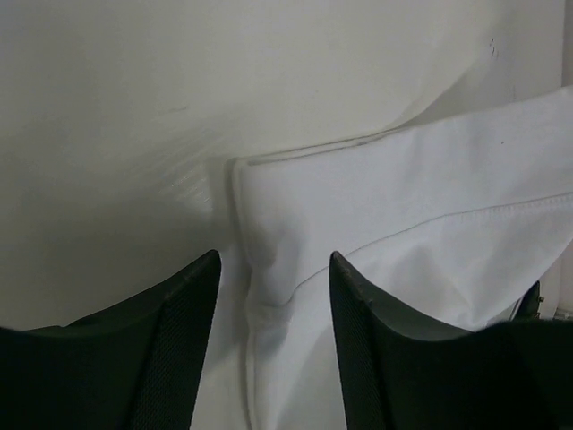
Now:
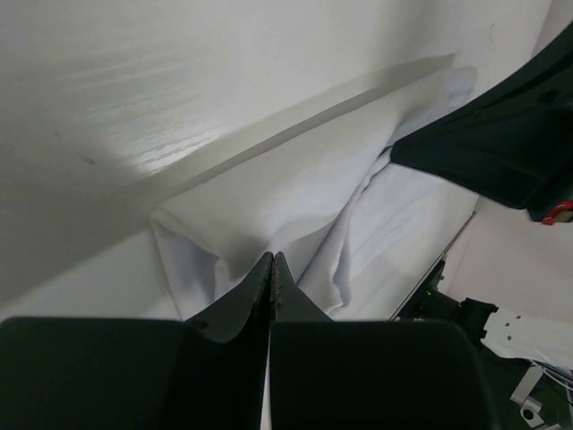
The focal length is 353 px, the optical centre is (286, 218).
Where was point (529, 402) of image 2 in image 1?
out of view
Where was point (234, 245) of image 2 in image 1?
moved
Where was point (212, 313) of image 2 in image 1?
on the gripper
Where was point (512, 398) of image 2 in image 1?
out of view
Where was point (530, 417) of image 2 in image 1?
out of view
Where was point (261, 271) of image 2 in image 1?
on the gripper
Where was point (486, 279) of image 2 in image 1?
out of view
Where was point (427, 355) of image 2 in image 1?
on the gripper
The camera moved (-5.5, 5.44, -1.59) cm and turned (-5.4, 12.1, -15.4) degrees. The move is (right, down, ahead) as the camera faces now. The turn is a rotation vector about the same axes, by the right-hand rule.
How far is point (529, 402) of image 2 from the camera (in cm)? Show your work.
In image 1: out of view, so can't triangulate
Depth by eye ≈ 90.7 cm
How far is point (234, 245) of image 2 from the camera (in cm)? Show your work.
In image 1: it moved, so can't triangulate
Depth by eye ≈ 14.7 cm
